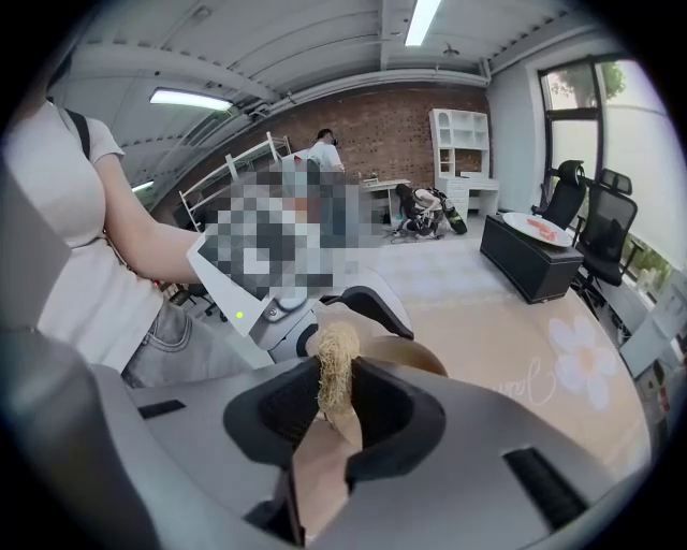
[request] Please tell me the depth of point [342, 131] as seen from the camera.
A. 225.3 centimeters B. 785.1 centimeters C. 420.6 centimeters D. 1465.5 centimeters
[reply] A
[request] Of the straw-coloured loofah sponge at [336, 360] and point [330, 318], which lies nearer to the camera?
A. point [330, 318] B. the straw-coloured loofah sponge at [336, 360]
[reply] B
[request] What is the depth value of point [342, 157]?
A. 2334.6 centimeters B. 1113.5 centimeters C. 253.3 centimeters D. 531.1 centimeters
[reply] C
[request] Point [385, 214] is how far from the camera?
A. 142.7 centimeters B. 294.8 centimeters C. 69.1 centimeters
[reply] B
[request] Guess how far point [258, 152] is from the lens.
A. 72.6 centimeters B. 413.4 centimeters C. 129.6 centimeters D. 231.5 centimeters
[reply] D
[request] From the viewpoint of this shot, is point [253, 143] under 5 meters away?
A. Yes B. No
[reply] A
